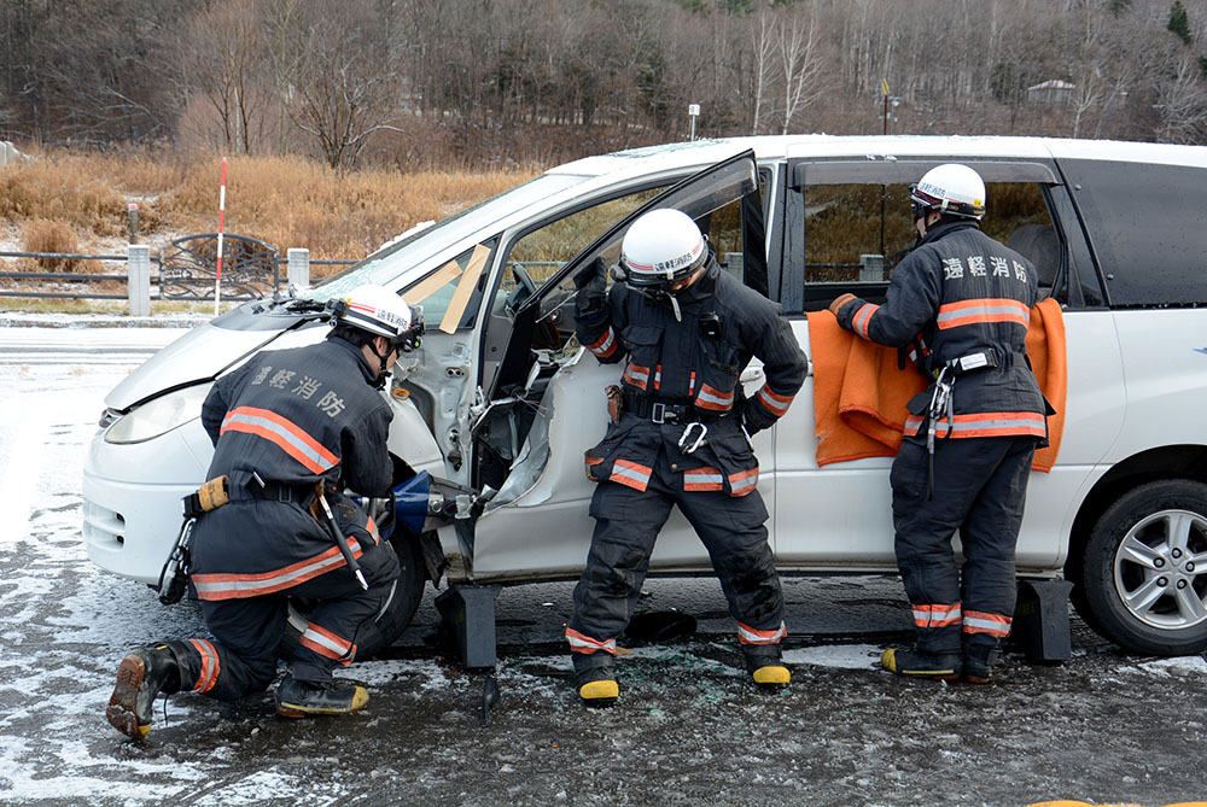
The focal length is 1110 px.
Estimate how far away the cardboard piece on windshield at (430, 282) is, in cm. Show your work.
Opposite edges: (406, 301), (459, 265)
Real size: about 24.4 cm
Size in the image = sqrt((459 - 406)^2 + (301 - 265)^2) = 64 px
Depth = focal length * real size / size in the image = 1110 * 24.4 / 64 = 423.2 cm
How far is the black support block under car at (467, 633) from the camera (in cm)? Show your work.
Opposite edges: (468, 586), (468, 670)
Real size: about 32.3 cm
Size in the image = 670 - 586 = 84 px
Depth = focal length * real size / size in the image = 1110 * 32.3 / 84 = 426.8 cm
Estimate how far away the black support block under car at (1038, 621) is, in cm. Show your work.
Opposite edges: (1042, 580), (1042, 664)
Real size: about 33.7 cm
Size in the image = 664 - 580 = 84 px
Depth = focal length * real size / size in the image = 1110 * 33.7 / 84 = 445.3 cm
